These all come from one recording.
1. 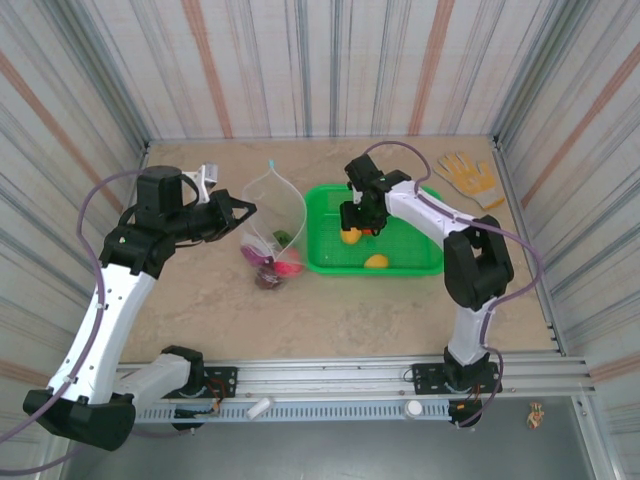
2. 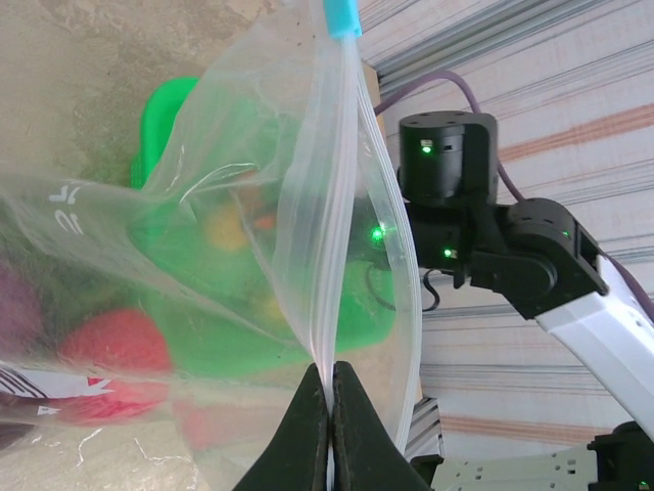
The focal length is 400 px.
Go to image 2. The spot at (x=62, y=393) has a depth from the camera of 31.0cm.
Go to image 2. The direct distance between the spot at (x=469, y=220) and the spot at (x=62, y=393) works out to 34.2cm.
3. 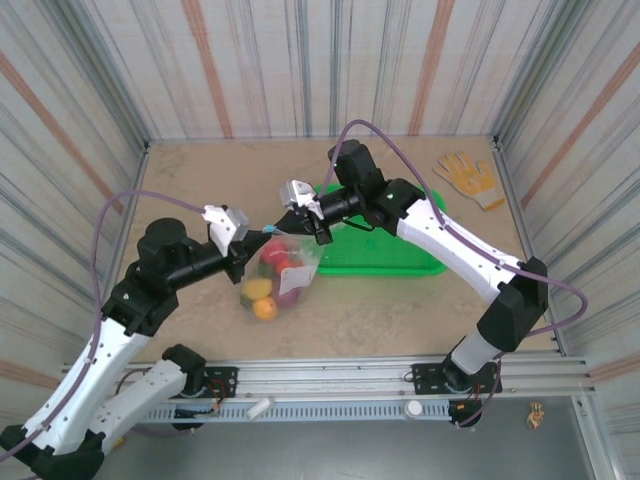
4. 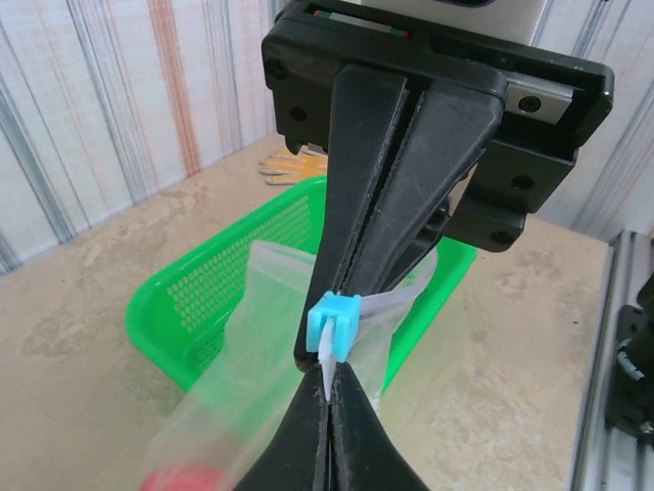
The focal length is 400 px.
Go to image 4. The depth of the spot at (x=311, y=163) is 81.3cm.
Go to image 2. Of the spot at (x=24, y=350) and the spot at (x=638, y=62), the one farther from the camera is the spot at (x=638, y=62).
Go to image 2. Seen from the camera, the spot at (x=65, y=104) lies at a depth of 35.6cm.
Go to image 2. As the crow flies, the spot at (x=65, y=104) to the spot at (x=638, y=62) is 83.1cm.
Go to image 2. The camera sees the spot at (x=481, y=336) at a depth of 79.2cm.
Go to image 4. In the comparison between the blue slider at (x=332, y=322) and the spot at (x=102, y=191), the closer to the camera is the blue slider at (x=332, y=322).
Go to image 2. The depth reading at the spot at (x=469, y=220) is 29.5cm.
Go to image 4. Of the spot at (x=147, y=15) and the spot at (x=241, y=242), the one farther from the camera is the spot at (x=147, y=15).
